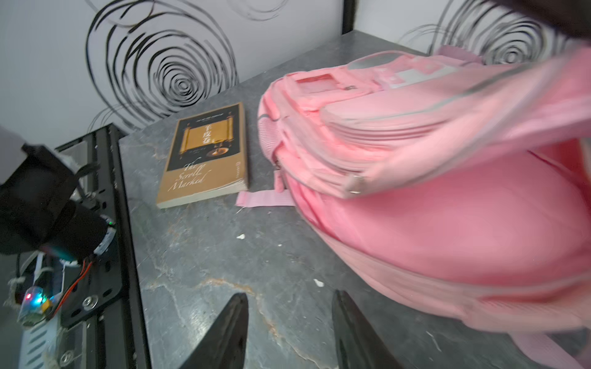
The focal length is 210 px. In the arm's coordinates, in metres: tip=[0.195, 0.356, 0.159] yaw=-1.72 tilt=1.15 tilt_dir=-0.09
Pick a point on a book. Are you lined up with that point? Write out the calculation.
Book: pixel (206, 163)
Spot straight below the gripper: (308, 334)
Error right in the image: about -0.157 m
Error up in the image: about 0.229 m
Image right, in the arm's axes = (cos(yaw), sin(yaw)) = (cos(-1.72), sin(-1.72)) = (-0.149, -0.989)
Image up, in the arm's axes = (-sin(yaw), cos(yaw)) = (0.989, -0.149)
Move = error right * image right + error up * image up = -0.157 * (-0.149, -0.989) + 0.229 * (0.989, -0.149) = (0.250, 0.121) m
Goal = tip + move = (0.195, 0.356) + (0.250, 0.121) = (0.445, 0.477) m
Length of the move = sqrt(0.250^2 + 0.121^2) = 0.278 m
Lined up (within 0.02 m)? 0.278 >= 0.02, so no
